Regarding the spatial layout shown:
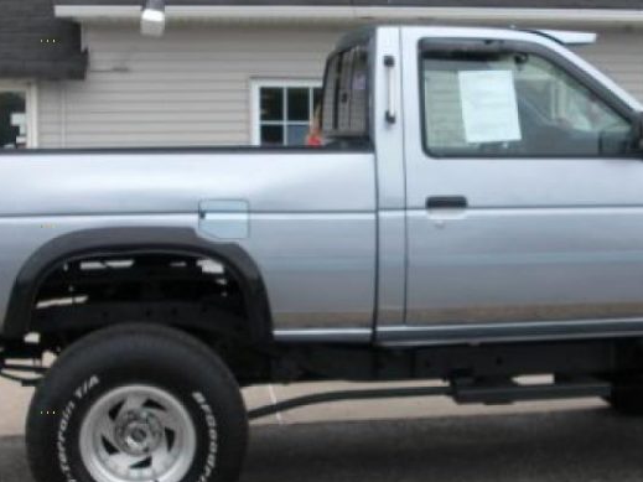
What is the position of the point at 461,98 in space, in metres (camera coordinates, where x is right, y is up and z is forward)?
(0.65, 0.66, 5.39)

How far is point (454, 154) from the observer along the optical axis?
527 cm

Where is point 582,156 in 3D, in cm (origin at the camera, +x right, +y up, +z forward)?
(122, 39, 538)

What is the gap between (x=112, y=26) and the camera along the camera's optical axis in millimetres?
12650

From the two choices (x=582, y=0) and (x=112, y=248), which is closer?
(x=112, y=248)

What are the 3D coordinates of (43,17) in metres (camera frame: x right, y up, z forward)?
(-3.15, 2.54, 13.46)

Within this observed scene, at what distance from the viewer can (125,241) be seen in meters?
4.97

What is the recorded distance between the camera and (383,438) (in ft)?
22.8

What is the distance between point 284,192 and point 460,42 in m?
1.12

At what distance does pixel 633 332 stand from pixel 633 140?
913 millimetres

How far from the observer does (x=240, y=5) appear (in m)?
12.4

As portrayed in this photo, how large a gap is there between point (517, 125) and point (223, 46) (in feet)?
25.7

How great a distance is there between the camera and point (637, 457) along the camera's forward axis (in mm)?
6356

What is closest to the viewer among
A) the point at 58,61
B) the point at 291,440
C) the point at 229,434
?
the point at 229,434

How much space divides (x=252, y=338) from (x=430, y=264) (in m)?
0.88

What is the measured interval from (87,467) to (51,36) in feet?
29.2

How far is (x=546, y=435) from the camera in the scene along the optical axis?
691 cm

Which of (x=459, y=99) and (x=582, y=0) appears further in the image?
(x=582, y=0)

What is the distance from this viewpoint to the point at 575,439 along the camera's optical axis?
6.80 m

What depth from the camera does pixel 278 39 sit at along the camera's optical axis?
505 inches

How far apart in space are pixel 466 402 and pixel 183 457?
4.34ft

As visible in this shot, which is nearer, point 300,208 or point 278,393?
point 300,208

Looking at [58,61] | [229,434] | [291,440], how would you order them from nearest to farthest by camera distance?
1. [229,434]
2. [291,440]
3. [58,61]
